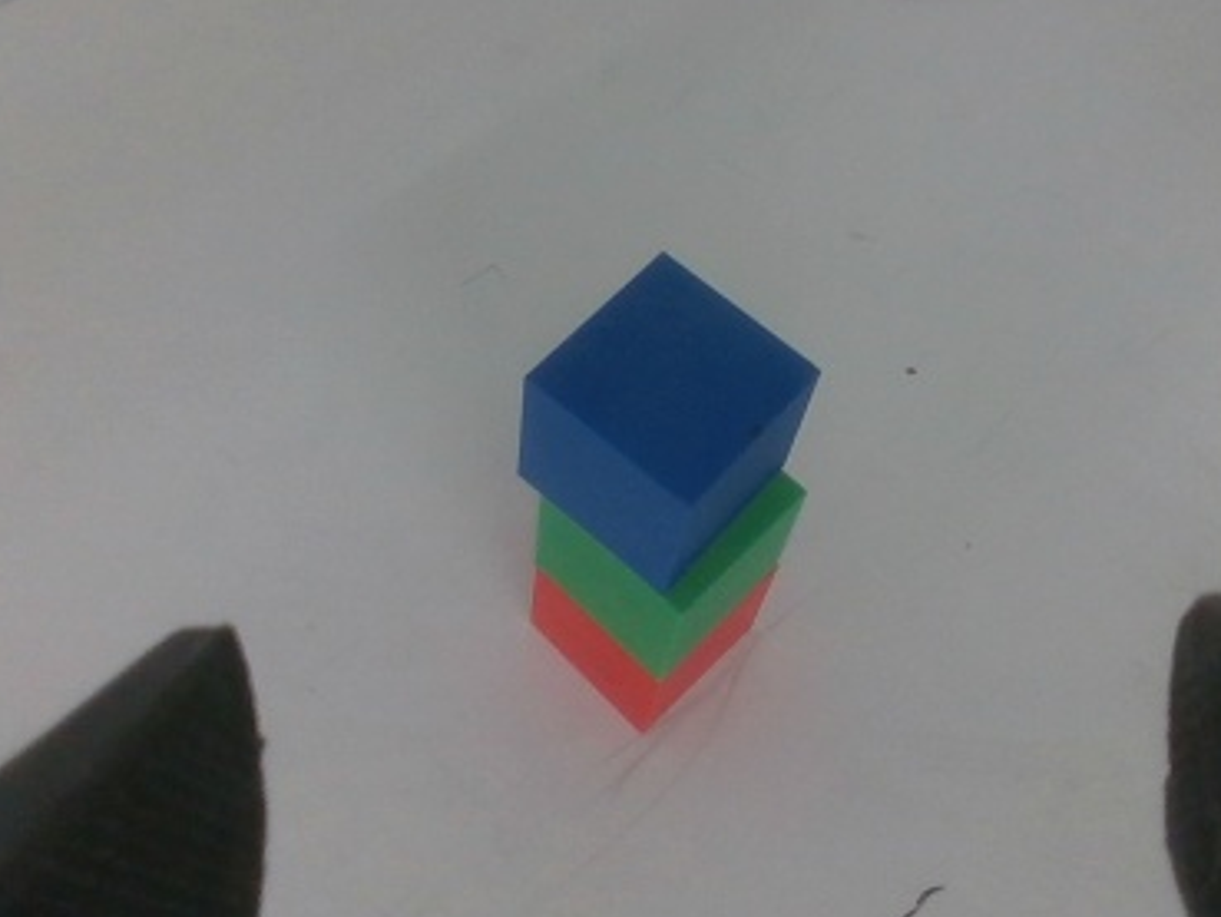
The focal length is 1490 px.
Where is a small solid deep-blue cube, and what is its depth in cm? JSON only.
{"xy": [663, 402], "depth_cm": 34.0}
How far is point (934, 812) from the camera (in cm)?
45.6
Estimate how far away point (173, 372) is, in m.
0.525
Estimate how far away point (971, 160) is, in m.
0.599
